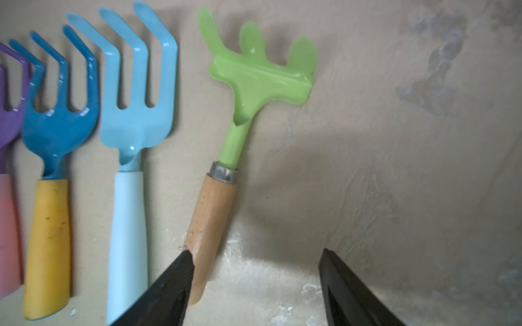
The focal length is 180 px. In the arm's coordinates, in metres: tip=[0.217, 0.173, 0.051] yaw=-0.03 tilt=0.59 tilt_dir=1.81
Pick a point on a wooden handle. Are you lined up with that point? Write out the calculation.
Wooden handle: pixel (218, 193)
Spot straight below the gripper: (268, 243)
Error right in the picture: about -0.030 m
Error up in the picture: about 0.034 m
Picture right, in the arm's axes = (cos(yaw), sin(yaw)) = (cos(-0.03), sin(-0.03)) = (1.000, -0.030)
Picture up, in the arm's axes = (-sin(yaw), cos(yaw)) = (0.030, 1.000)
Move = error right * picture right + error up * picture up = -0.030 * (1.000, -0.030) + 0.034 * (0.030, 1.000) = (-0.029, 0.035) m
Goal = tip + move = (0.217, 0.173) + (-0.029, 0.035) = (0.188, 0.208) m
Length of the move = sqrt((-0.029)^2 + 0.035^2) = 0.045 m
Lined up (within 0.02 m)? 0.045 >= 0.02, so no
